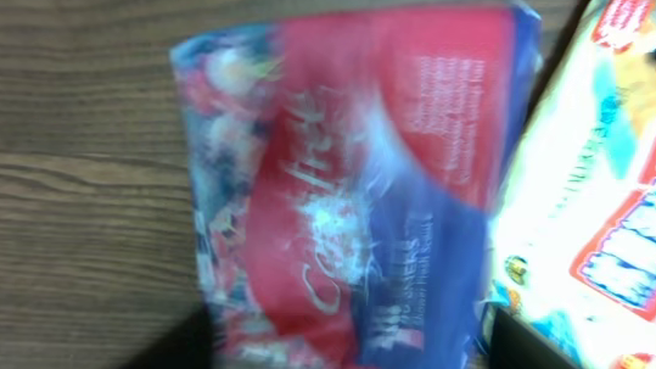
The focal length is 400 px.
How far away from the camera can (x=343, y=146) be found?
0.136 meters

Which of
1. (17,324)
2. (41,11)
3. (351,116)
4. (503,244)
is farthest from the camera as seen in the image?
(17,324)

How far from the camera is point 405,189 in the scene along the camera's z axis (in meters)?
0.137

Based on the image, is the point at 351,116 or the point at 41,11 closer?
the point at 351,116

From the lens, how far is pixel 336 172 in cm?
13.6

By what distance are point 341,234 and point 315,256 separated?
0.039ft

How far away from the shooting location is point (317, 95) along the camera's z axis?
135 mm

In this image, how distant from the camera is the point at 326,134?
0.136 m

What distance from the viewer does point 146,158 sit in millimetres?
198

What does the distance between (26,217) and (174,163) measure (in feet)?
0.261

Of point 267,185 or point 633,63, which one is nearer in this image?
point 267,185

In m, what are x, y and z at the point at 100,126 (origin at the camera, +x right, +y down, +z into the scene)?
(-0.111, -0.028, 0.196)

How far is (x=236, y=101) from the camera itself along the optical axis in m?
0.136

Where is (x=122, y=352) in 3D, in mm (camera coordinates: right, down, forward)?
(-109, 89, 212)

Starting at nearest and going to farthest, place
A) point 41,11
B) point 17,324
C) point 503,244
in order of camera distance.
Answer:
1. point 503,244
2. point 41,11
3. point 17,324

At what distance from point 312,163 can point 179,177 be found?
94 millimetres

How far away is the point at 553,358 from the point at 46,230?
0.743 feet

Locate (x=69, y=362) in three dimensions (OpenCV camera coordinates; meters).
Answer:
(-0.136, 0.094, 0.213)

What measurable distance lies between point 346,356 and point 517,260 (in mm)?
82

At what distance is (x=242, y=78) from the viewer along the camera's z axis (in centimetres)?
13.6

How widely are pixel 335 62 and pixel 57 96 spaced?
145mm

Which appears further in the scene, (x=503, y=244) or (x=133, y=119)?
(x=133, y=119)

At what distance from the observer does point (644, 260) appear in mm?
165
